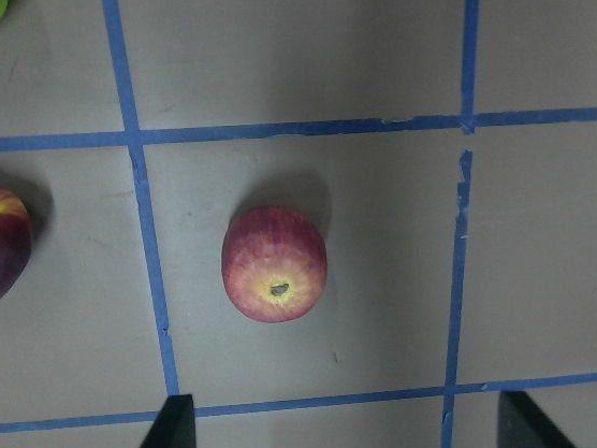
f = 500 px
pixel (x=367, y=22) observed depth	33.3 cm.
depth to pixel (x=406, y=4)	33.1 cm.
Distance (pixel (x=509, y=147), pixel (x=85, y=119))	30.5 cm.
